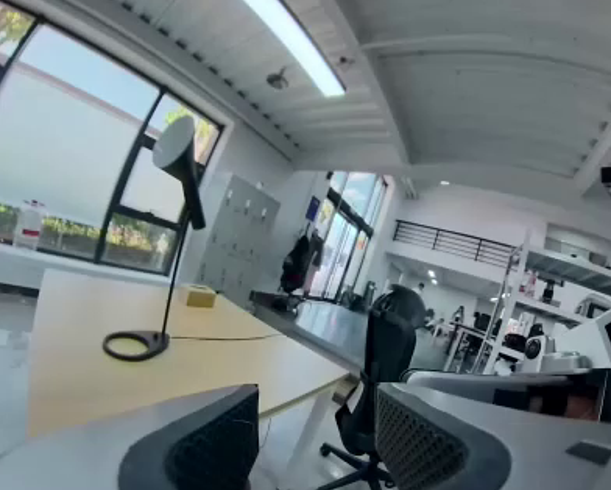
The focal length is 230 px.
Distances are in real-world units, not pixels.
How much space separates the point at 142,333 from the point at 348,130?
115.85 inches

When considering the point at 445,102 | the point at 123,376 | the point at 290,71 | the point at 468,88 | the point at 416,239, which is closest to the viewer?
the point at 123,376

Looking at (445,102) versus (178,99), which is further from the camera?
(178,99)

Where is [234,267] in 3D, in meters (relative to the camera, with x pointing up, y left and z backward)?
(-0.268, 0.872, -2.813)

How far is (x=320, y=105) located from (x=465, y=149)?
1638 millimetres

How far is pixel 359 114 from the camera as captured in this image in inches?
95.07

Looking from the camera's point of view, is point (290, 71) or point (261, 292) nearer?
point (290, 71)

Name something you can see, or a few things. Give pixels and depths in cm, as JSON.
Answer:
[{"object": "lamp", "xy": [194, 200], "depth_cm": 61.6}]

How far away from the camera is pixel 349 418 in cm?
87.7

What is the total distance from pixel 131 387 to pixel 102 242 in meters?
2.638

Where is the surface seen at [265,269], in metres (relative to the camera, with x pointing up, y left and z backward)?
(-0.400, 0.670, -3.898)

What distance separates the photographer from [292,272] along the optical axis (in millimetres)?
3492

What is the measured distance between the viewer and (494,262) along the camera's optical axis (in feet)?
13.307

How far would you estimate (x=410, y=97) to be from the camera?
1.880 m

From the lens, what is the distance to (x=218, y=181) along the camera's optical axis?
104.18 inches

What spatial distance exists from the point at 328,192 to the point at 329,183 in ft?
0.642

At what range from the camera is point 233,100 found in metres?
2.689

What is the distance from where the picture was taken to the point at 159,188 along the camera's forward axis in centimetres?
260.2
